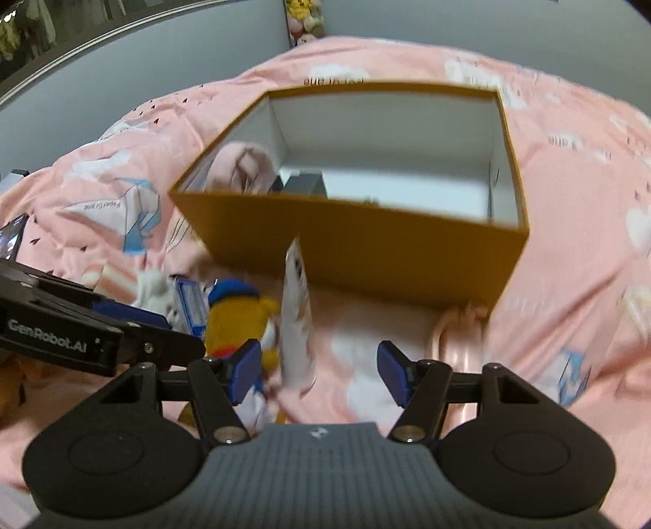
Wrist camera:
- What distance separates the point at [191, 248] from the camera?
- approximately 33.9 centimetres
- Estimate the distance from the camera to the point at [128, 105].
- approximately 112.0 centimetres
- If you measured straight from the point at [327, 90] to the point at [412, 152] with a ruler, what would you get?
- approximately 13.7 centimetres
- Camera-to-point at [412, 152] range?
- approximately 36.8 centimetres
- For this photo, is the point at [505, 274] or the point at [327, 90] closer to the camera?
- the point at [505, 274]
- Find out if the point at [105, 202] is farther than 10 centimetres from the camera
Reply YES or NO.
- YES
